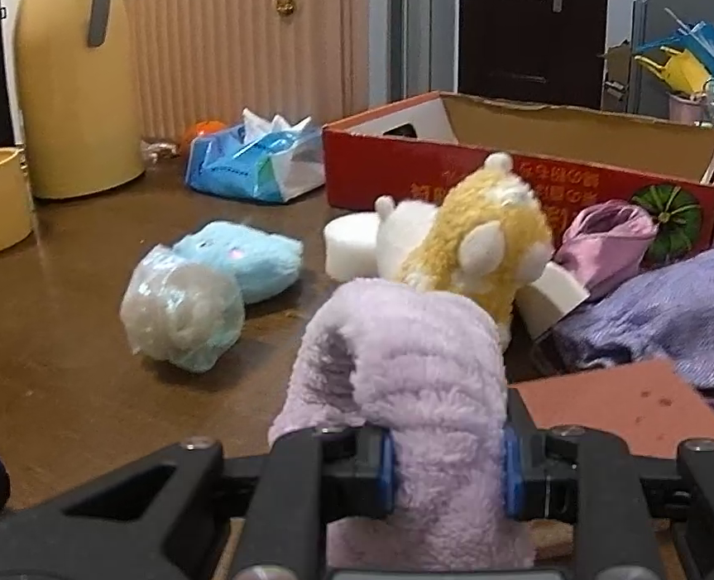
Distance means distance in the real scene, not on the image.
range point [197, 91] to point [429, 511]:
27.6 inches
which farther point [163, 75] vs point [429, 511]:
point [163, 75]
point [498, 9] depth:
175.0 inches
direct distance point [303, 199]–point [175, 25]:
12.4 inches
